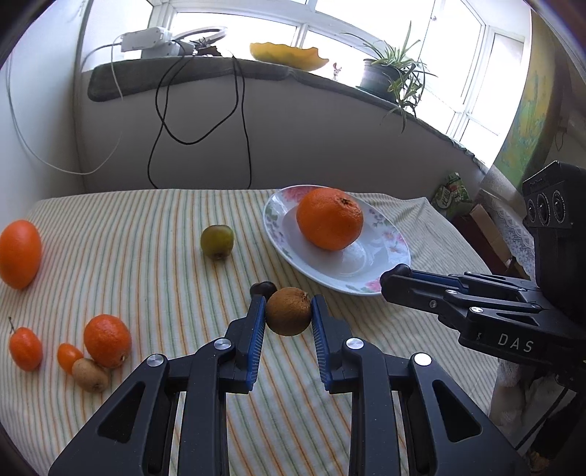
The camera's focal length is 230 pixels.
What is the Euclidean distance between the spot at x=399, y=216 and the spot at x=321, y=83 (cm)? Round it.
32 cm
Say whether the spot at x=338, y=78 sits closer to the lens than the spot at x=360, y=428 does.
no
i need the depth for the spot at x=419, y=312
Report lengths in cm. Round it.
22 cm
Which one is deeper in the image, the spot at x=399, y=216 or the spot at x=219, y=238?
the spot at x=399, y=216
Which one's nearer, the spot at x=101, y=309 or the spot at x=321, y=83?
the spot at x=101, y=309
